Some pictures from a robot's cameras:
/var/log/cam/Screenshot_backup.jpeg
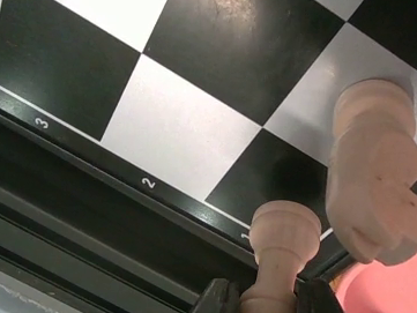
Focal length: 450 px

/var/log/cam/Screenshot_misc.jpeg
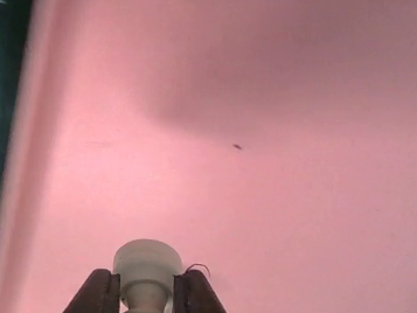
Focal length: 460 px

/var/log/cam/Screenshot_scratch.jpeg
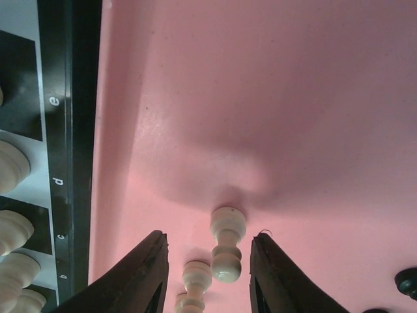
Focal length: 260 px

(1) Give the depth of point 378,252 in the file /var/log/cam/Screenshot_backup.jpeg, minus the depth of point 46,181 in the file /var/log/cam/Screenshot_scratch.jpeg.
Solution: -2.6 centimeters
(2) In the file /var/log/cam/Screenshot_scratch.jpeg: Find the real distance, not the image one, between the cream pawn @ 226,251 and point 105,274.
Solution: 4.5 centimeters
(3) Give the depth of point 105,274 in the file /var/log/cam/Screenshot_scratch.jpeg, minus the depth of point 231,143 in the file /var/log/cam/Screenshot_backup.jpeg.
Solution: -4.9 centimeters
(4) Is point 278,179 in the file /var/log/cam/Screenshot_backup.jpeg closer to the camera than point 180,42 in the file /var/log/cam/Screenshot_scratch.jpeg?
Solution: no
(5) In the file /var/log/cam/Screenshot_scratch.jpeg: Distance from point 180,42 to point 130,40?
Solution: 1.4 centimeters
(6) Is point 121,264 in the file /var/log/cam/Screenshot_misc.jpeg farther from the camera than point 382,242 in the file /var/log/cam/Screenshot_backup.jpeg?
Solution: yes
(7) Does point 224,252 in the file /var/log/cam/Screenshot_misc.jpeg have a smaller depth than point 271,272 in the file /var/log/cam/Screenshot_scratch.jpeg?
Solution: no
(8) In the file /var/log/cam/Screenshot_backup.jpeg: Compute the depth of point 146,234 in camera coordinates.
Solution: 18.4 centimeters
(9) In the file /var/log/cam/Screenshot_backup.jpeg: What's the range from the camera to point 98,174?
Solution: 17.4 centimeters
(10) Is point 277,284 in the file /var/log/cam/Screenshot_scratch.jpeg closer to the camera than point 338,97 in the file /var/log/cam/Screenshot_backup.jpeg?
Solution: yes
